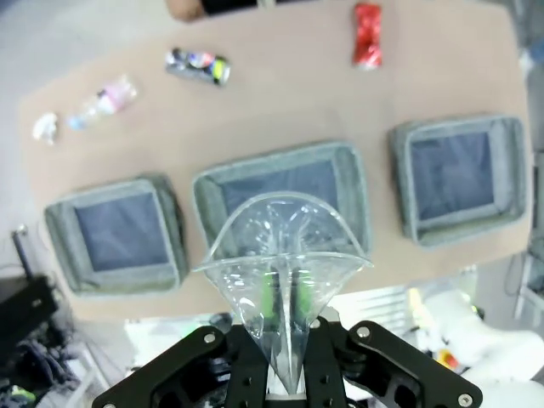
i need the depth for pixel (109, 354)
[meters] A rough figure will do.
Depth: 1.81 meters.
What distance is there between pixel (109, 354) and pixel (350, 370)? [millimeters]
roughly 2261 millimeters
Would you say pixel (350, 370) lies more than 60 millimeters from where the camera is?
Yep
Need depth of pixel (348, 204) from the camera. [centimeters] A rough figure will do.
I'd say 58 centimeters.
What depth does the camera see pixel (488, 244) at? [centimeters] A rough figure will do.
60 centimeters, roughly.
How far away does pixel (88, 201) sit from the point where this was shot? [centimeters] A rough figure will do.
Pixel (88, 201) sits about 60 centimeters away.
